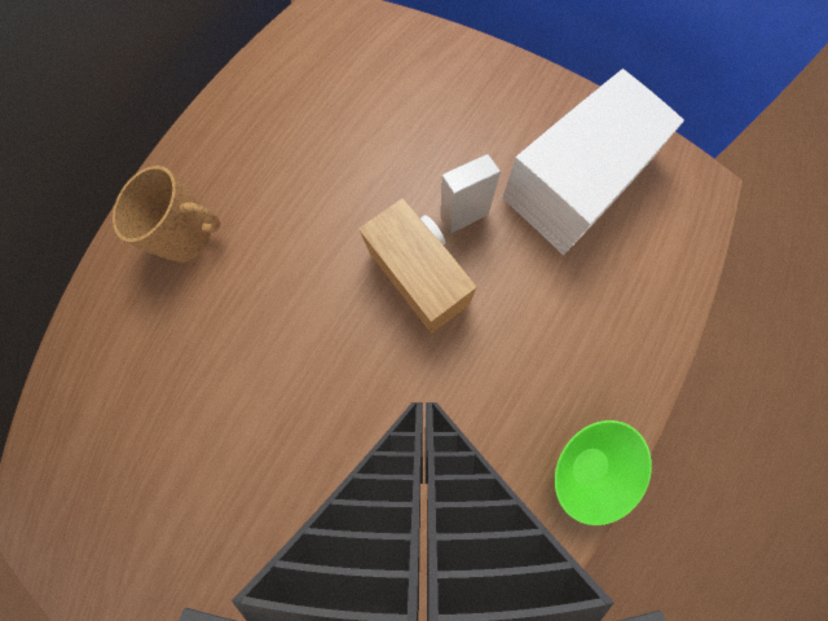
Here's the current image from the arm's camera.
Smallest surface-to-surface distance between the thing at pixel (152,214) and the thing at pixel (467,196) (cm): 22.8 cm
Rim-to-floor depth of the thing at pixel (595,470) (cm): 3.7 cm
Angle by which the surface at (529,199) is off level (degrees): 90°
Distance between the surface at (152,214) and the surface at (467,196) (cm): 35.5 cm
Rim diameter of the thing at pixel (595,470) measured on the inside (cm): 9.4 cm
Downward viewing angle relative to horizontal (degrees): 78°
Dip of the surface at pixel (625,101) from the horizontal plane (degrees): 0°
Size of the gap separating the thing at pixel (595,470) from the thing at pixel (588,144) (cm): 16.8 cm
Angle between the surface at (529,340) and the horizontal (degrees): 0°
